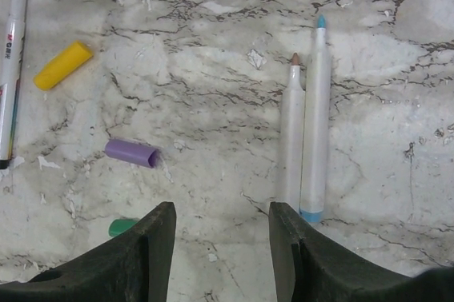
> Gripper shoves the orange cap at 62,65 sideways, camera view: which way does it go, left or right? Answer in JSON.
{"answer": "left"}
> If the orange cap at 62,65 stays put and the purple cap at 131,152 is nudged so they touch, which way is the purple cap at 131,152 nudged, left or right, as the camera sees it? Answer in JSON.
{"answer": "left"}
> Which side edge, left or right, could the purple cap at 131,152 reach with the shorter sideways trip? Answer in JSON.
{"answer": "left"}
